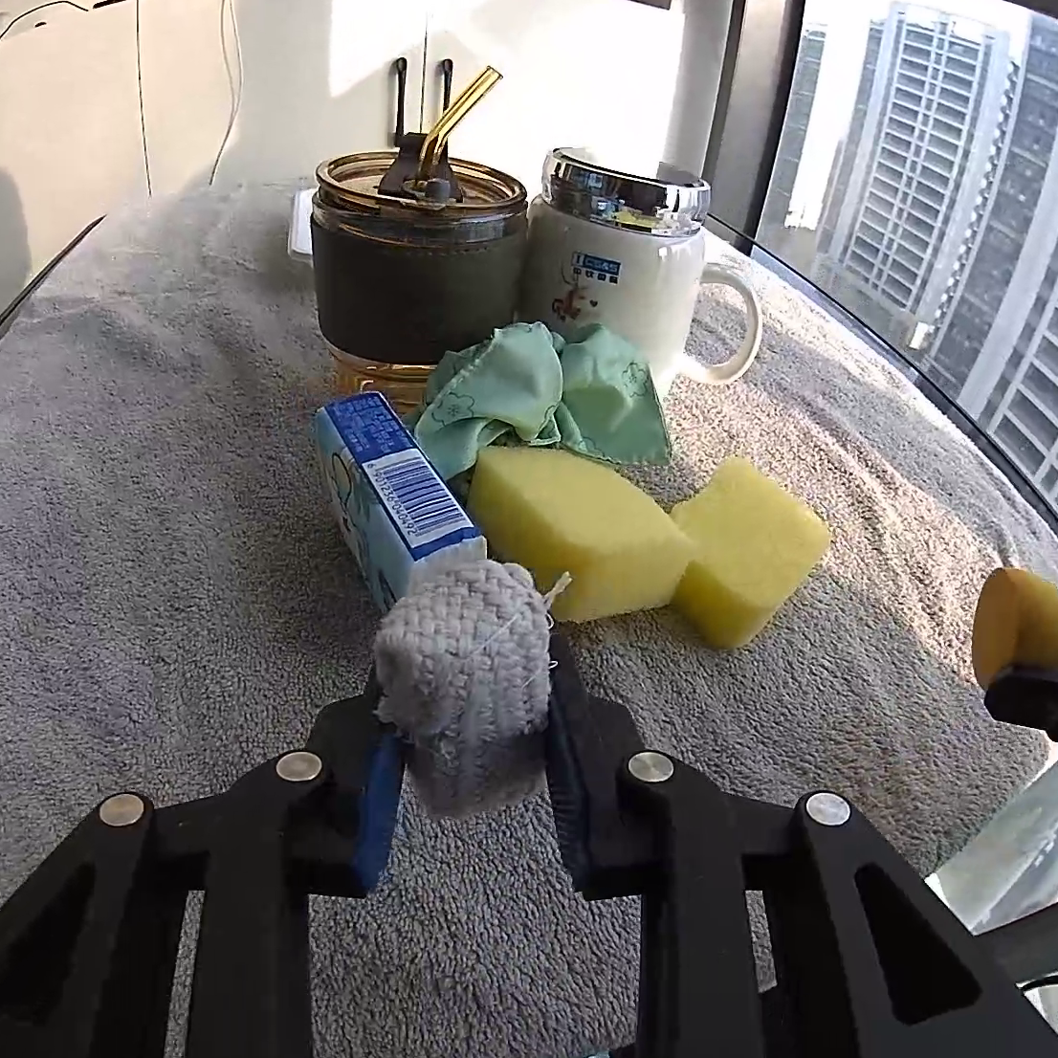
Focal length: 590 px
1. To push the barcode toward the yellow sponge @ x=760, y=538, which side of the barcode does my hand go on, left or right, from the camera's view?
Left.
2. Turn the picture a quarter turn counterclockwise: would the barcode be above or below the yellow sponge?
Below.
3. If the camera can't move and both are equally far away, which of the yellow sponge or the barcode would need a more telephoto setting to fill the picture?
The barcode.
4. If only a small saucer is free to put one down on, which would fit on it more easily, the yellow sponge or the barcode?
The barcode.
